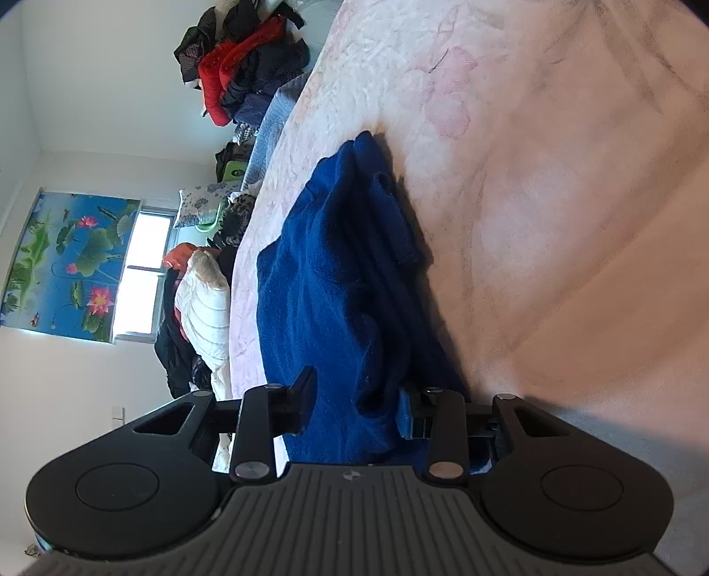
the blue garment at 328,274 observed depth:
0.164 m.
the point at 244,484 depth value:
0.054 m.
camera depth of the point at 205,286:
0.843 m.
the point at 417,347 distance from the blue garment at 328,274:
0.056 m.
the point at 417,347 camera depth:
0.144 m.
the point at 397,40 z distance from camera:
0.213 m.
